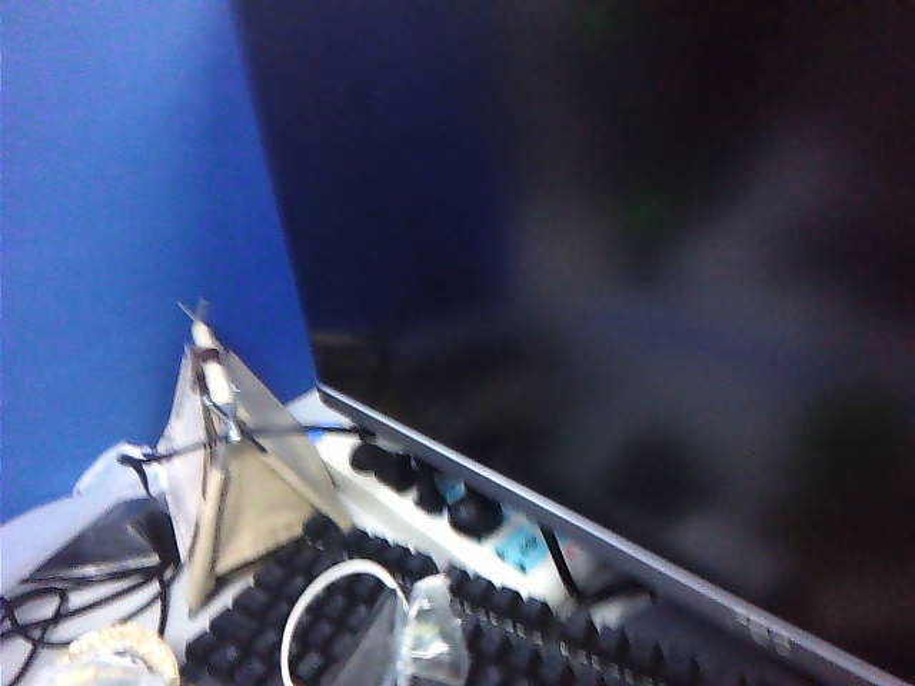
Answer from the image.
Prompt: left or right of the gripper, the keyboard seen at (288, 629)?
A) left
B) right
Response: A

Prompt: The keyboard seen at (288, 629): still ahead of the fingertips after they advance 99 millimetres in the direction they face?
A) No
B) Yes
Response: B

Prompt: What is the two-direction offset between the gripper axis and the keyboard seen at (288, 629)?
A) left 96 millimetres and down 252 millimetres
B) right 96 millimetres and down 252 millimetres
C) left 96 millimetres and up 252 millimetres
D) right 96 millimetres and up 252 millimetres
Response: A

